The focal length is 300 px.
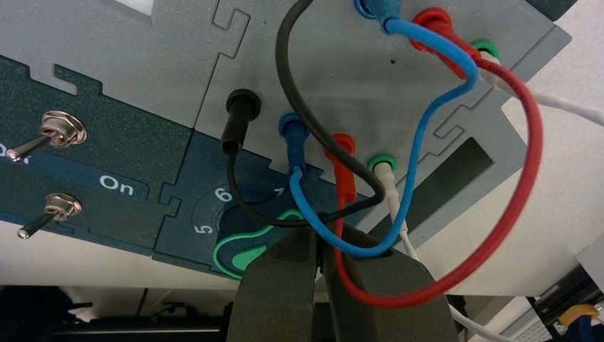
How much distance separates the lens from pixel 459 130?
131 millimetres

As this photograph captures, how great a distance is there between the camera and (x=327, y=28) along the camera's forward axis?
4.12 inches

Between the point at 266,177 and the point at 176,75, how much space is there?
60mm

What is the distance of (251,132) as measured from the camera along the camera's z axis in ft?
0.43

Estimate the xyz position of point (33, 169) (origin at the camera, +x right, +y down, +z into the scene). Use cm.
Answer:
(-12.8, 0.0, 14.4)

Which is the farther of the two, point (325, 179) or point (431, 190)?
point (431, 190)

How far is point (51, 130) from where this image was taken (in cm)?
12.3

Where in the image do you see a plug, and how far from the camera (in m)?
(241, 115), 0.110 m

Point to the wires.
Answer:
(530, 142)

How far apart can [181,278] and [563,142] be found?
41.4 centimetres

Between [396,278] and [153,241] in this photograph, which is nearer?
[396,278]

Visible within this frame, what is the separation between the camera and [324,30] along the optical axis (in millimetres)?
105

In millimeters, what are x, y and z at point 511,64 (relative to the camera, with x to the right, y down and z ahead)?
(79, -39, 113)

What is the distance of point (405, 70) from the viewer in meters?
0.11

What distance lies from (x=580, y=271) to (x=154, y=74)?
50.3cm

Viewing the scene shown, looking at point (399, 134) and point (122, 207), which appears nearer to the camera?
point (399, 134)

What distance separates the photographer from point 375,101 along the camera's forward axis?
12.2cm

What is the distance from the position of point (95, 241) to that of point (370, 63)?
0.607ft

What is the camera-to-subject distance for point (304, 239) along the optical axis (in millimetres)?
105
